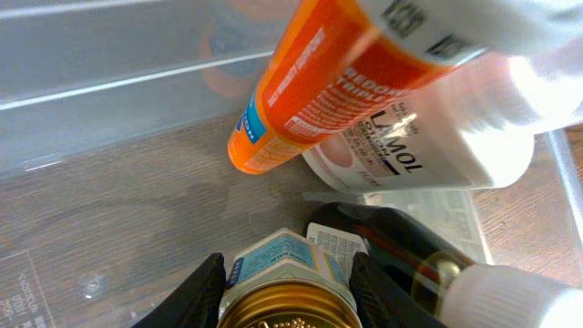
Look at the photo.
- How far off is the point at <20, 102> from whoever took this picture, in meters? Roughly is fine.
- It's about 0.13 m away.
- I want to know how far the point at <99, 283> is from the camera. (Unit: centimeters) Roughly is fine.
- 13 cm or so.
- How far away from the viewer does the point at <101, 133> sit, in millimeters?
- Somewhere near 139 mm.
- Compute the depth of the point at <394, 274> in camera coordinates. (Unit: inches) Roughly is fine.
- About 4 in.
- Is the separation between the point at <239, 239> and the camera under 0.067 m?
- Nope.
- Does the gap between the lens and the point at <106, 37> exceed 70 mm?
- Yep.
